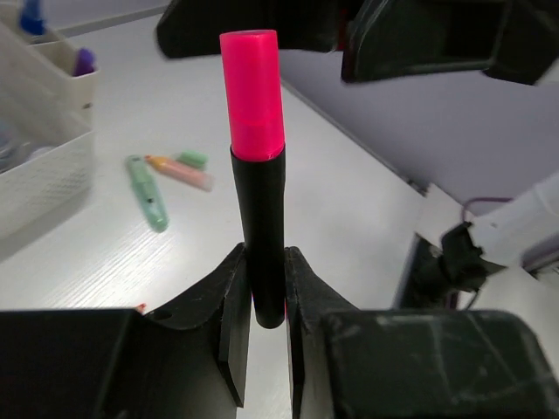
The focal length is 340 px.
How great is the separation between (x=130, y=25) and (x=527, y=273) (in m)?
0.994

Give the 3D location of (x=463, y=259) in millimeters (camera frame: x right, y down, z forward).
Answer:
(261, 65, 489)

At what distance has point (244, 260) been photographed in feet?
0.396

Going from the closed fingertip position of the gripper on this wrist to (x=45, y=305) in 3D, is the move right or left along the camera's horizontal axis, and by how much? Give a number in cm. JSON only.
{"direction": "left", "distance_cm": 23.6}

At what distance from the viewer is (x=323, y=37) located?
0.577 ft

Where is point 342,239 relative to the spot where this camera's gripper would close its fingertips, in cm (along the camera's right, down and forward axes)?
(10.9, 2.6, 43.2)

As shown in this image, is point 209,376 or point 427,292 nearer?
point 209,376

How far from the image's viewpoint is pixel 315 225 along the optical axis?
22.57 inches

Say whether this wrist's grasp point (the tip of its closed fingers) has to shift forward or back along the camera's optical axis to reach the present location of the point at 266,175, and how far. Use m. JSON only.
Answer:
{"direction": "back", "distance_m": 0.051}

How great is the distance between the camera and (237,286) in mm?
101

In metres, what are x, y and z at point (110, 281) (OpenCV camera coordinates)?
(-0.195, 0.076, 0.385)

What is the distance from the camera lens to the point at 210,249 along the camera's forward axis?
463 millimetres

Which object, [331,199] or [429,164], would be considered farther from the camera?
[429,164]

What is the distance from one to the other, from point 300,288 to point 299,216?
0.475m

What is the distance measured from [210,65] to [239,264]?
0.671 meters

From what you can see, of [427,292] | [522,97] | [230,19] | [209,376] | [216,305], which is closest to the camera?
[209,376]

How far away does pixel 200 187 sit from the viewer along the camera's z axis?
0.512 m

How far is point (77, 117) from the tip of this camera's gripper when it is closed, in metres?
0.335

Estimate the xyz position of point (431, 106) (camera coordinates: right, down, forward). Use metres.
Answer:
(0.309, -0.224, 0.701)

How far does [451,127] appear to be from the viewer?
70.7cm

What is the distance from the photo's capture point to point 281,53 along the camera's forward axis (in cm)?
78.6

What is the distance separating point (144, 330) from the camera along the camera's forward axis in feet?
0.117

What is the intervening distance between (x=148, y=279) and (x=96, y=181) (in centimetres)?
15.4

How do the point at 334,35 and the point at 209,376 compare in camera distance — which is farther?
the point at 334,35

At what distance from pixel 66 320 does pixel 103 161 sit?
0.495 metres

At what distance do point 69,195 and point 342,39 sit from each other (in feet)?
1.243

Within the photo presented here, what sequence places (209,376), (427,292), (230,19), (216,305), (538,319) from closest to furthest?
1. (209,376)
2. (216,305)
3. (230,19)
4. (427,292)
5. (538,319)
